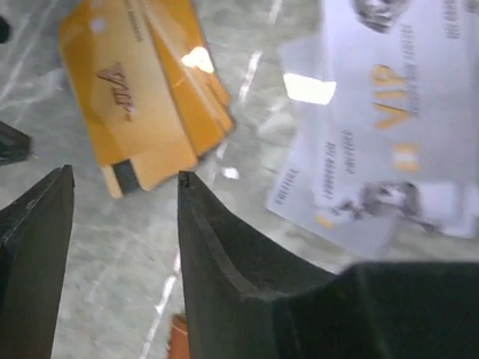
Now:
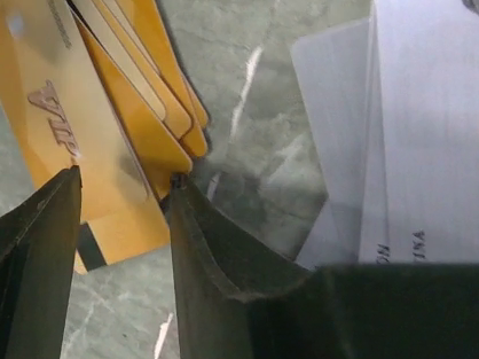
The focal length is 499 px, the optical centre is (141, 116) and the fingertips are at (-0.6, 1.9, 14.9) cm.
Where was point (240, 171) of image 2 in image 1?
[244, 123]
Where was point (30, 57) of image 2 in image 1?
[105, 47]
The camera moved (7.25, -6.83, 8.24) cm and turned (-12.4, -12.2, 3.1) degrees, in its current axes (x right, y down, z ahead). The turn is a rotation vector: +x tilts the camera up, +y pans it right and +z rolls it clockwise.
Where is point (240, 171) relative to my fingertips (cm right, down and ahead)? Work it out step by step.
In image 1: (244, 123)
Lens distortion: small
With the camera's turn undone = (244, 123) rotated by (12.4, 12.2, -3.1) degrees = (363, 0)
Disparity in y = 0 − 171 = -171 px
Pixels from centre = 0 − 116 = -116 px
Depth = (focal length × move down − pixels from centre × move ahead) ÷ disparity = (499 × (-6.83) − (-116) × 8.24) ÷ (-171) = (-3408.17 − (-955.84)) ÷ (-171) = -2452.33 ÷ (-171) = 14.3 cm
Right of the camera = (x − centre x) × depth ÷ focal length = (240 − 141) × 14.3 ÷ 499 = 2.8 cm
Down from the camera = (y − centre y) × depth ÷ focal length = (171 − 116) × 14.3 ÷ 499 = 1.6 cm
From the fingertips = (right, down, depth) − fingertips = (2.8, 1.6, 14.3) − (-0.6, 1.9, 14.9) = (3.4, -0.3, -0.6) cm
Is that point where the fingertips would close? maybe
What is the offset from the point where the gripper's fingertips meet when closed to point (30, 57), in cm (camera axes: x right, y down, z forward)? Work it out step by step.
In image 1: (105, 47)
Lens distortion: small
With the camera's turn undone = (105, 47) rotated by (12.4, 12.2, -3.1) degrees = (206, -70)
Disparity in x = 206 − 30 = 176 px
Pixels from centre = 206 − 141 = 65 px
Depth = (focal length × move right − pixels from centre × move ahead) ÷ disparity = (499 × 7.25 − 65 × 8.24) ÷ 176 = (3617.75 − 535.6) ÷ 176 = 3082.15 ÷ 176 = 17.5 cm
Right of the camera = (x − centre x) × depth ÷ focal length = (30 − 141) × 17.5 ÷ 499 = -3.9 cm
Down from the camera = (y − centre y) × depth ÷ focal length = (57 − 116) × 17.5 ÷ 499 = -2.1 cm
From the fingertips = (right, down, depth) − fingertips = (-3.9, -2.1, 17.5) − (-0.6, 1.9, 14.9) = (-3.3, -4.0, 2.6) cm
Is that point where the fingertips would close? no
